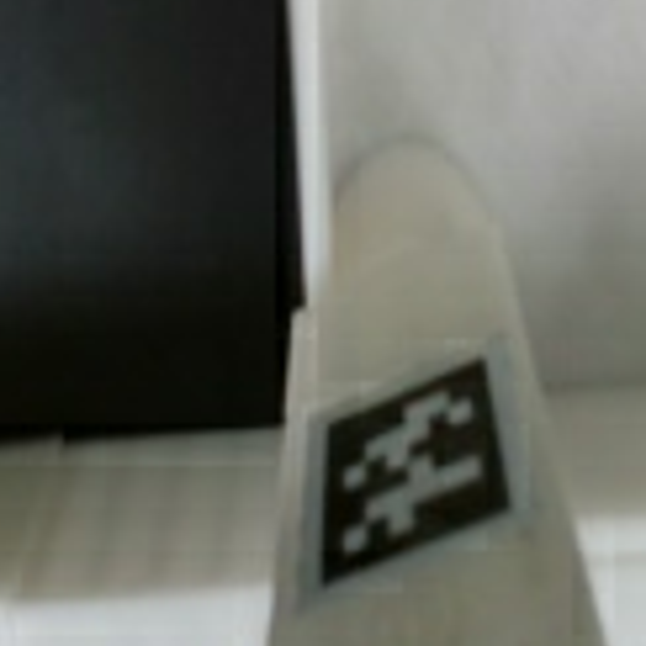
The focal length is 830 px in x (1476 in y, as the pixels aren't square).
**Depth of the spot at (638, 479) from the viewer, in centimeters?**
Around 13.7 cm.

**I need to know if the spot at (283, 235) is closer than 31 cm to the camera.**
yes

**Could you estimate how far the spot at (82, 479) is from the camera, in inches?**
It's about 6.1 in away.

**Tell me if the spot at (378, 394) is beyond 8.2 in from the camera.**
no

